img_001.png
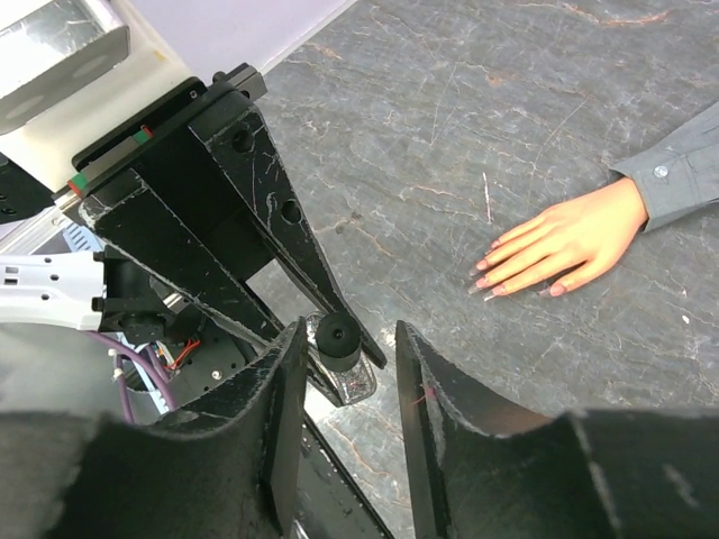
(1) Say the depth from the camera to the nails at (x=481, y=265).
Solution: 471 mm.
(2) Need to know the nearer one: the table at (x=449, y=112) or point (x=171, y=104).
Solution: Point (x=171, y=104).
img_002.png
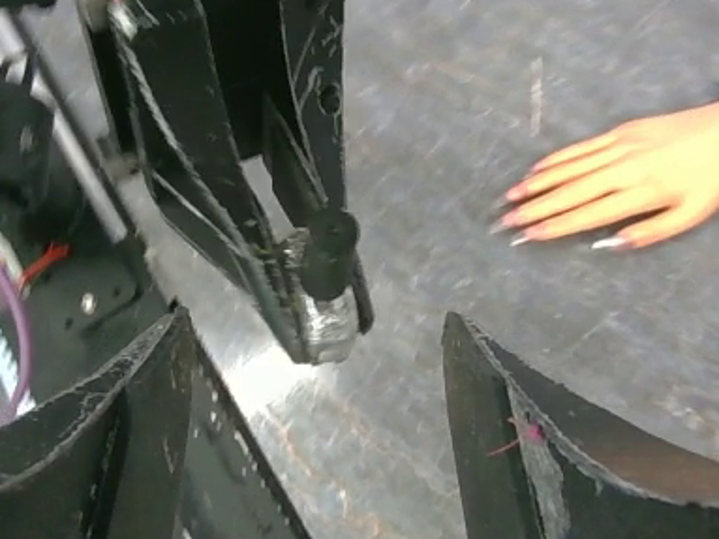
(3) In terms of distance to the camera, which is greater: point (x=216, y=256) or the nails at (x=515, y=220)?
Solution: The nails at (x=515, y=220).
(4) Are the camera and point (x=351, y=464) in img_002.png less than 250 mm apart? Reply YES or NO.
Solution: NO.
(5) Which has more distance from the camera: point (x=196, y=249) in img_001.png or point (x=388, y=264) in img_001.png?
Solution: Point (x=388, y=264) in img_001.png.
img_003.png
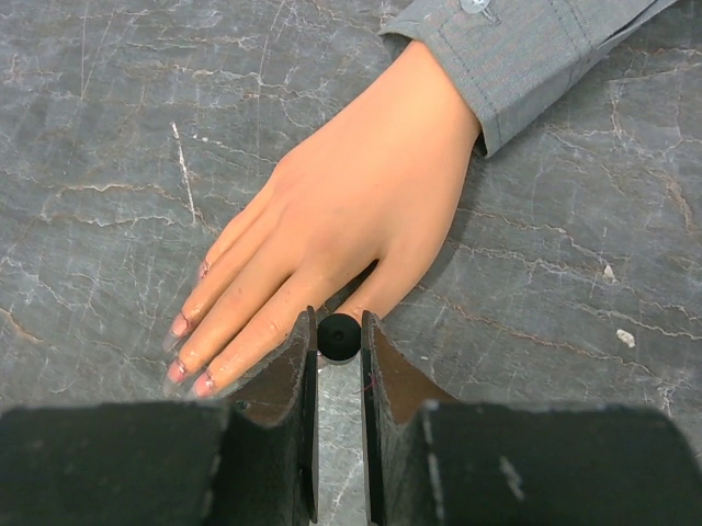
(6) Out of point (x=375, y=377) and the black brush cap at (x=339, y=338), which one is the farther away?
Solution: The black brush cap at (x=339, y=338).
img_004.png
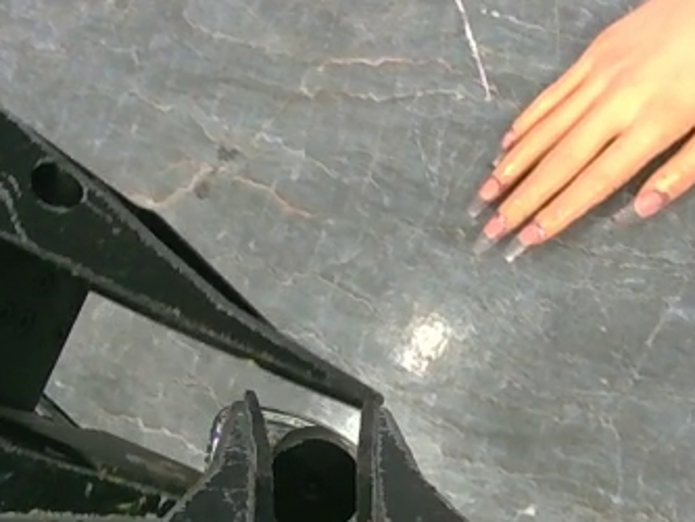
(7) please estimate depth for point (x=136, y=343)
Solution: 482 mm.
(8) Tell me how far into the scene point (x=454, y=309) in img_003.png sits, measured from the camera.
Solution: 190 mm.
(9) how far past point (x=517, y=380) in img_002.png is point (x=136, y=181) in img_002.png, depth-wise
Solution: 455 mm.
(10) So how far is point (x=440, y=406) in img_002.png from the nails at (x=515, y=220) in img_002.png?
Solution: 139 mm.
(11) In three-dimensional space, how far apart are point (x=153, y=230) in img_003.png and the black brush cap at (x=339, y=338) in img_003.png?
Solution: 158 mm.
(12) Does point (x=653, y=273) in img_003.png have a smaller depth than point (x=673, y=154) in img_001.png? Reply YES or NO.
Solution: YES.
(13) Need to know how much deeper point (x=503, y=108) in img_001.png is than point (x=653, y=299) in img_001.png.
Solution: 109 mm.
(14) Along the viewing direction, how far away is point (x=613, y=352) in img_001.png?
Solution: 425 mm.
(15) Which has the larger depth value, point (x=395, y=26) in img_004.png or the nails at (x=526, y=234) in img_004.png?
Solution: Point (x=395, y=26) in img_004.png.
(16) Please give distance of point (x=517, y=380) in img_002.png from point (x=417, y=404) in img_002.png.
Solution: 399 mm.
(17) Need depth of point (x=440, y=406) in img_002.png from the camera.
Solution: 498 mm.
